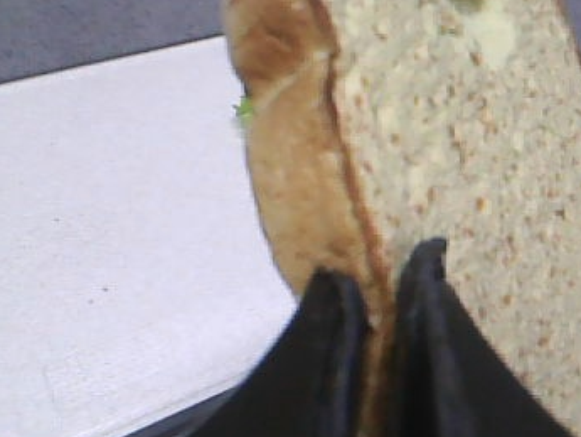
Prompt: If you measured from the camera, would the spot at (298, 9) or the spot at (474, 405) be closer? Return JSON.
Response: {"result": "spot at (474, 405)"}

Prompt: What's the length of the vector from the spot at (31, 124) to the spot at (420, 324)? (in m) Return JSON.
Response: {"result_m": 0.407}

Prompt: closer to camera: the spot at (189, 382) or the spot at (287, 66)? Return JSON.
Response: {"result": "spot at (287, 66)"}

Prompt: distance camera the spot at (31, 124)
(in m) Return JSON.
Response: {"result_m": 0.469}

